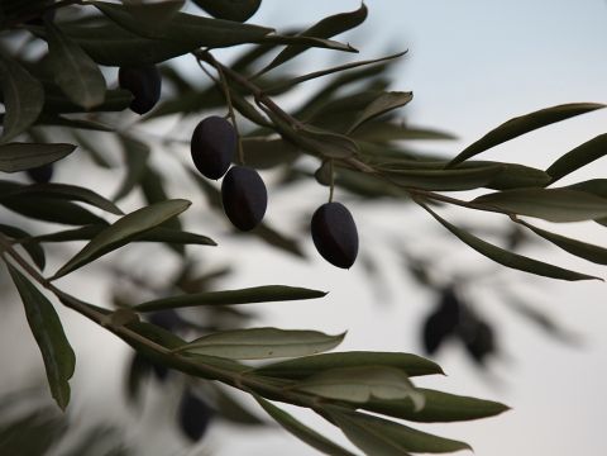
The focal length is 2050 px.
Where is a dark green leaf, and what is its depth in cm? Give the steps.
Pixel: (232, 298)
Opposite edges: (133, 308), (325, 293)
Apparent size = √((325 - 133)² + (308 - 293)²) = 193 px
Actual size ≈ 5.9 cm
Depth = focal length · actual size / apparent size = 2050 · 5.9 / 193 = 62.7 cm
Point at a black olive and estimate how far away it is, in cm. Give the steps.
Pixel: (335, 234)
Opposite edges: (325, 203), (345, 267)
Apparent size = √((345 - 325)² + (267 - 203)²) = 67 px
Actual size ≈ 2.1 cm
Depth = focal length · actual size / apparent size = 2050 · 2.1 / 67 = 64.3 cm
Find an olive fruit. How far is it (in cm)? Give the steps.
Pixel: (244, 196)
Opposite edges: (239, 166), (248, 229)
Apparent size = √((248 - 239)² + (229 - 166)²) = 64 px
Actual size ≈ 2.0 cm
Depth = focal length · actual size / apparent size = 2050 · 2.0 / 64 = 64.1 cm
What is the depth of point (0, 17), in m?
0.640
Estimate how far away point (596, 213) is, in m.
0.613
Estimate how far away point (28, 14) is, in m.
0.642
